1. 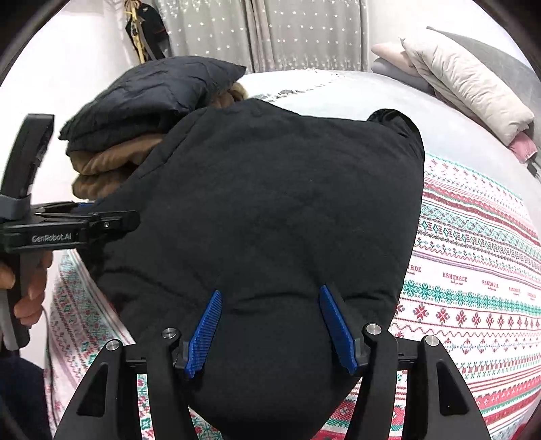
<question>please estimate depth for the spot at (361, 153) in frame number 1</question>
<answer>approximately 6.8 in</answer>
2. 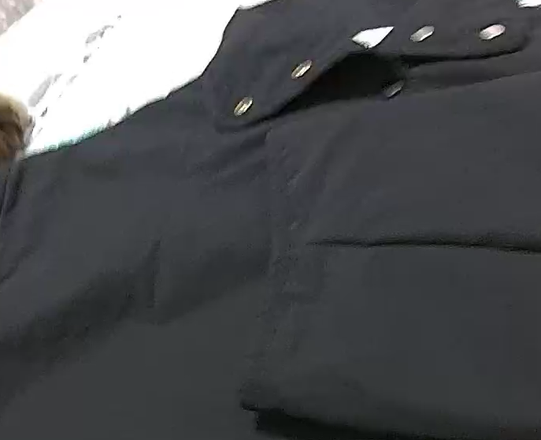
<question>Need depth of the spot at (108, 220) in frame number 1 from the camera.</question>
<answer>approximately 5.6 in</answer>
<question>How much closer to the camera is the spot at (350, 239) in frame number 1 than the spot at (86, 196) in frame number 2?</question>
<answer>8.2 in</answer>
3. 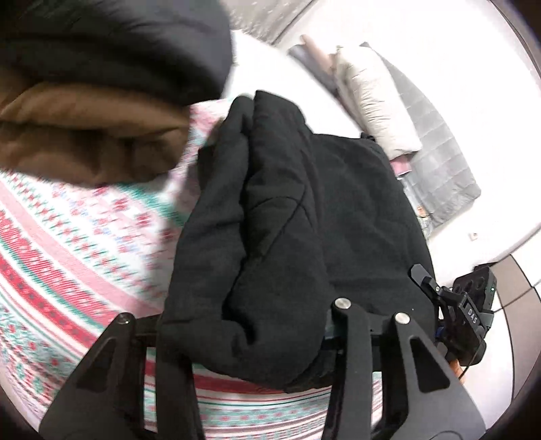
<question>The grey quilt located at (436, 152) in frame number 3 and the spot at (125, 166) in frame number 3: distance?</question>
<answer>approximately 75.6 in</answer>
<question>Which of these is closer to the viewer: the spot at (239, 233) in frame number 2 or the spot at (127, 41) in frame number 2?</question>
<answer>the spot at (239, 233) in frame number 2</answer>
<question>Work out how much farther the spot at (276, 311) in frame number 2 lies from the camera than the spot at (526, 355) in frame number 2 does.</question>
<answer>approximately 2.2 in</answer>
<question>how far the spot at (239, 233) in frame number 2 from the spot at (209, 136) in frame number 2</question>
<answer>approximately 4.1 in</answer>
